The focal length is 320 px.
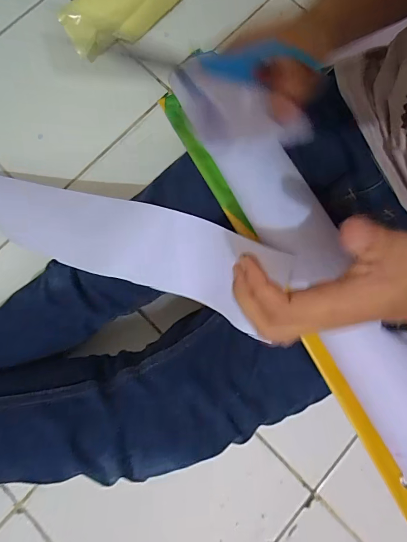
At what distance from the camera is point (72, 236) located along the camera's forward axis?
41.6cm

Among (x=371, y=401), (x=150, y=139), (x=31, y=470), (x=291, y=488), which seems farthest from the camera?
(x=291, y=488)

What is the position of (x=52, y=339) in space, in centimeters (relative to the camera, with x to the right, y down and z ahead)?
(-19.7, 7.3, 46.0)

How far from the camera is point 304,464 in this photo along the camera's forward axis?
578mm

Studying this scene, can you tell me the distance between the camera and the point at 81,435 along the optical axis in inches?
15.97

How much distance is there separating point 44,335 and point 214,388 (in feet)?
0.790

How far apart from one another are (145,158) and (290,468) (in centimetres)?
53.4

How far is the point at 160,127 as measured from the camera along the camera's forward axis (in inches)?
19.99

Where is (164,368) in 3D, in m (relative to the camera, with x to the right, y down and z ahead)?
(-0.041, 0.087, 0.377)

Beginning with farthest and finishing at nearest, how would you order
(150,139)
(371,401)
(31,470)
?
1. (150,139)
2. (31,470)
3. (371,401)

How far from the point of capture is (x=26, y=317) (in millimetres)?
458

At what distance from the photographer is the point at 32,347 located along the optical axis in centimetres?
45.9

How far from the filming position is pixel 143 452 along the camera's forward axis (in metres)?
0.385

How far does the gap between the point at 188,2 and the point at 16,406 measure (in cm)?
66.3

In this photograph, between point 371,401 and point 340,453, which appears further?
point 340,453

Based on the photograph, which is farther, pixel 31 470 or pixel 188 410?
pixel 31 470

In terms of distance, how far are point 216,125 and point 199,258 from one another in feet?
0.674

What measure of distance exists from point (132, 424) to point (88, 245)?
0.646ft

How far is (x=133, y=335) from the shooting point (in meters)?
0.553

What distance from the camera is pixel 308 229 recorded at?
13.23 inches

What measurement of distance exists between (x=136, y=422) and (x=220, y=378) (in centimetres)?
9.7

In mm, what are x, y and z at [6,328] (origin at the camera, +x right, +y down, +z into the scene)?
(-259, 59, 459)

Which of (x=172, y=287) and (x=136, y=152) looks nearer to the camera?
(x=172, y=287)
